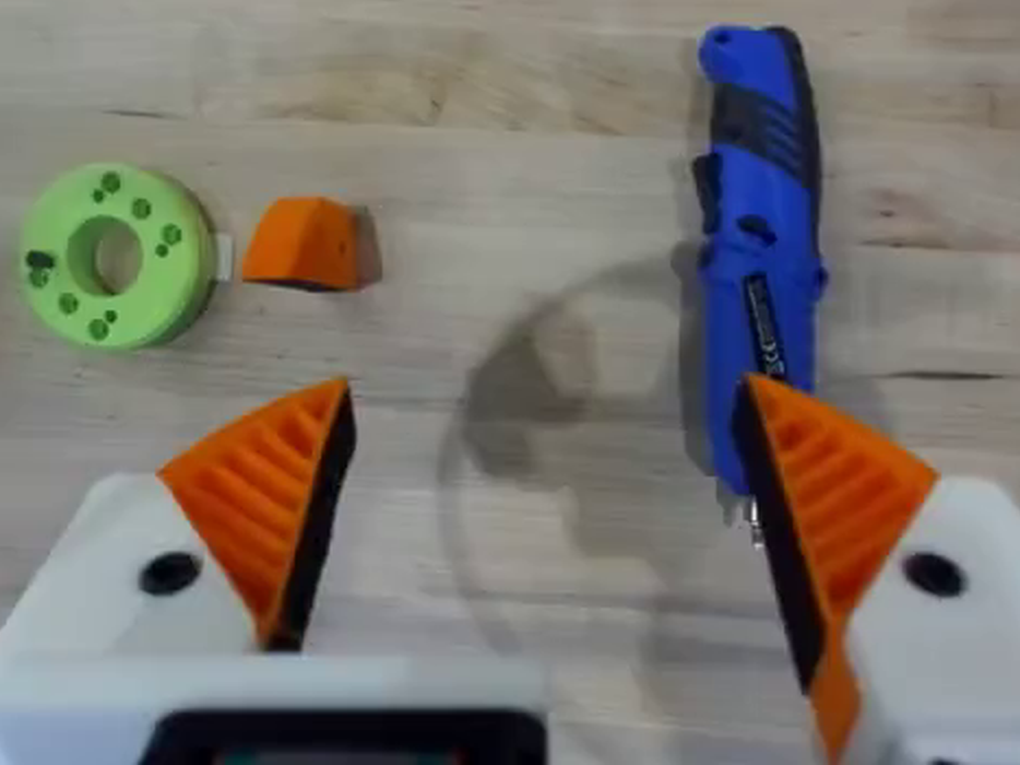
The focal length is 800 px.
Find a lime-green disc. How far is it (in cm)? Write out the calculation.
Pixel: (132, 318)
Endpoints: (20, 256), (215, 256)
Size in the image = 215 - 20 = 195 px
Actual size ≈ 8.8 cm
Distance = focal length × actual size / size in the image = 800 × 8.8 / 195 = 36.1 cm
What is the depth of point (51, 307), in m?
0.378
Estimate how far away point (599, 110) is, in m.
0.379
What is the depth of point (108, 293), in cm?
39.0
